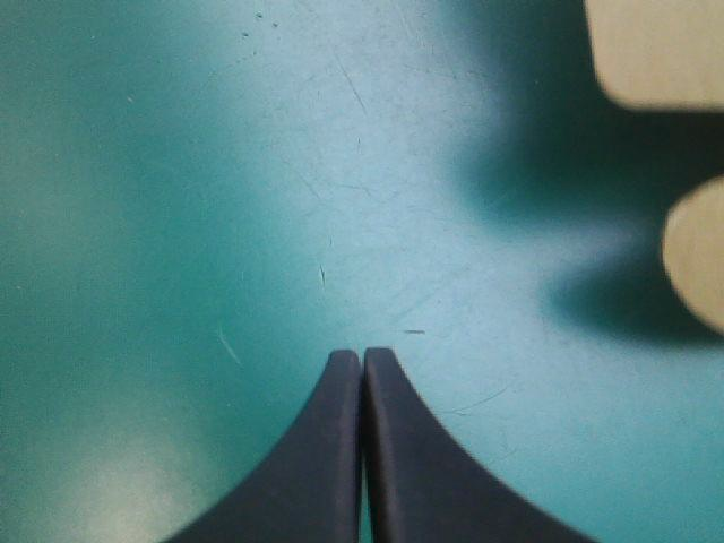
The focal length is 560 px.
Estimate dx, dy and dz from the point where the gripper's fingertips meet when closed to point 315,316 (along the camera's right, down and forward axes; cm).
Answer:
(-2.1, 0.2, 14.0)

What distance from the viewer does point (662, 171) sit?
0.276 meters

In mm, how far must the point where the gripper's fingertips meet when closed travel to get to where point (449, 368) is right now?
140

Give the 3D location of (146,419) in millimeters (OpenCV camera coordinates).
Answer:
(-93, 78, 249)

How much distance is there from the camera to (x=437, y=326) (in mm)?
258

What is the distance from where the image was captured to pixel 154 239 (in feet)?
0.892

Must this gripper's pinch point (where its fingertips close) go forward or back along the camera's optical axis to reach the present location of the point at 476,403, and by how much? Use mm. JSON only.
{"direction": "forward", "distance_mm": 128}

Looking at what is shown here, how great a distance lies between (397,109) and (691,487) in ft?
0.707

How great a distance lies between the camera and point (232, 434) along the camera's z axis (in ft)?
0.809

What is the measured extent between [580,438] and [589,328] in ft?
0.158

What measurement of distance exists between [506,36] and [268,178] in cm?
14.6

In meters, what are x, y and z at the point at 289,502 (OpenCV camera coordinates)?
(-0.008, 0.030, 0.066)

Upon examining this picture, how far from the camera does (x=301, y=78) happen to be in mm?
294

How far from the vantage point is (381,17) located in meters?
0.303

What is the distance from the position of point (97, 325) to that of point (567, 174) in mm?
235

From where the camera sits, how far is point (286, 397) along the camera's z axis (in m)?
0.250

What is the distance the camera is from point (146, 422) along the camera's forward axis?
249 millimetres

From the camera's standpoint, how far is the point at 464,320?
25.8cm

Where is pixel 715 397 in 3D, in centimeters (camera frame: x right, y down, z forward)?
(15.6, 6.7, 24.7)

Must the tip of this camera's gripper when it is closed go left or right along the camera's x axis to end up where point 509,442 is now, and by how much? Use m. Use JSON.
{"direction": "right", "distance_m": 0.064}

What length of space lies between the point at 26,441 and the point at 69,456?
2.1cm

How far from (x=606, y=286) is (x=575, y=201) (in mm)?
43
